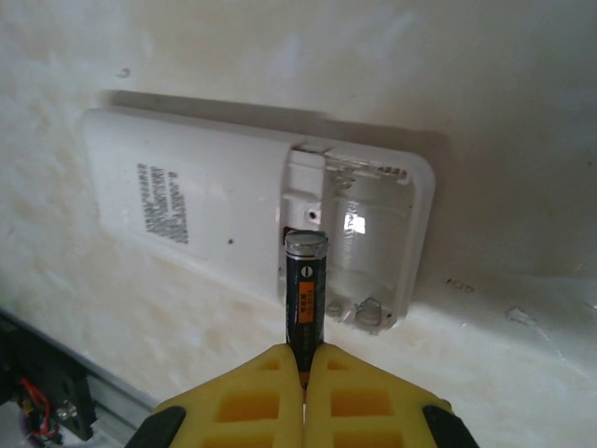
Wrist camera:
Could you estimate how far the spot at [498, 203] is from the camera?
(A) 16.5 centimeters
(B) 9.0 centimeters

B

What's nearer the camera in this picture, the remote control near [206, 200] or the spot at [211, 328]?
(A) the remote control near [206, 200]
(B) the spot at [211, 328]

A

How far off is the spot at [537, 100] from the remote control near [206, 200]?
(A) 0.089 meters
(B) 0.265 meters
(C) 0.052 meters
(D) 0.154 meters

A

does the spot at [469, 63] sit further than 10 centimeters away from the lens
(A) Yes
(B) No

B

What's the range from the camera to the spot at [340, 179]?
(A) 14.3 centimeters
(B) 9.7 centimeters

B

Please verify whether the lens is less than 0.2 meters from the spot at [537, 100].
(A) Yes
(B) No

A

